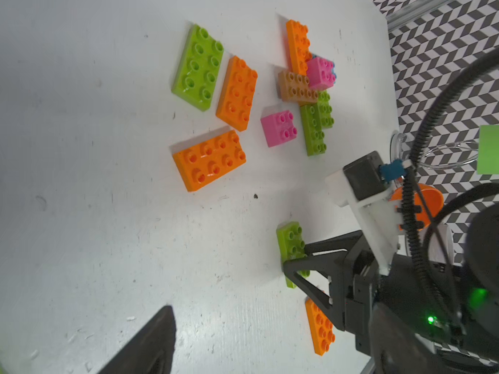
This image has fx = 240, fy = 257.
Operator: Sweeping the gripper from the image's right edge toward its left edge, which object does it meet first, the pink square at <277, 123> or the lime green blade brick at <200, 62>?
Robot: the pink square
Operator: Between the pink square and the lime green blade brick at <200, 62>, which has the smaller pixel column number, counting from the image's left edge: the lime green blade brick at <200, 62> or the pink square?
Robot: the lime green blade brick
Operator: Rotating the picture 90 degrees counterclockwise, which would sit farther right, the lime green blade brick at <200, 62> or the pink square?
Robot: the pink square
